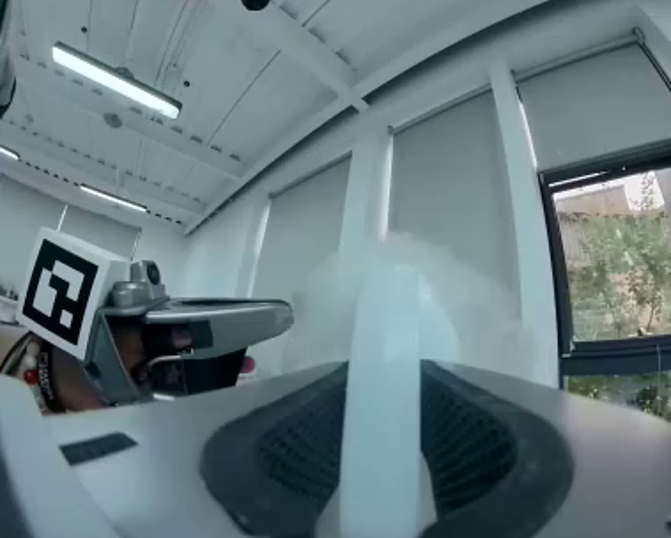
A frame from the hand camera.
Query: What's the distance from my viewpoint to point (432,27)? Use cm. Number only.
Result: 101.8
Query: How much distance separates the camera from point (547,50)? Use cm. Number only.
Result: 74.4
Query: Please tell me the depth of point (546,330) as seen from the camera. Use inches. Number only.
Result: 26.7
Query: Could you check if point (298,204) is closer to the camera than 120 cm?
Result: No
